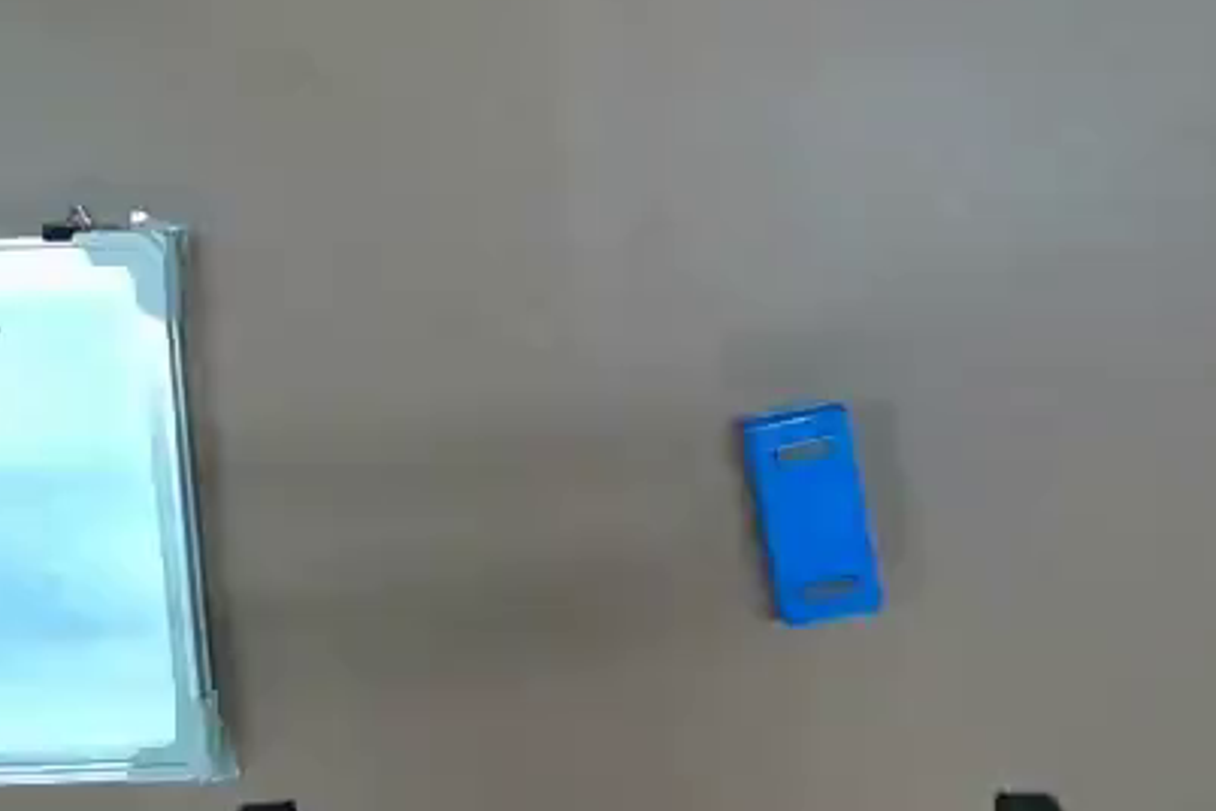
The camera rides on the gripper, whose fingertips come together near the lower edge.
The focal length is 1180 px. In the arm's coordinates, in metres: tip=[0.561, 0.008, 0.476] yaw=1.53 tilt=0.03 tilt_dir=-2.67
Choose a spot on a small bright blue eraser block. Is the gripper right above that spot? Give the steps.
Small bright blue eraser block: at (803, 470)
Where the gripper would land: (723, 415)
Offset right in the image: about 0.040 m
Offset up in the image: about -0.024 m
Image right, in the arm's axes = (cos(yaw), sin(yaw)) = (cos(1.53), sin(1.53)) = (0.041, 0.999)
Image up, in the arm's axes = (-sin(yaw), cos(yaw)) = (-0.999, 0.041)
Move = offset right * image right + offset up * image up = 0.040 * (0.041, 0.999) + (-0.024) * (-0.999, 0.041) = (0.026, 0.039) m
New position = tip + move = (0.561, 0.008) + (0.026, 0.039) = (0.587, 0.047) m
Distance to move = sqrt(0.026^2 + 0.039^2) = 0.047 m
Lined up (within 0.02 m)? 0.047 >= 0.02, so no
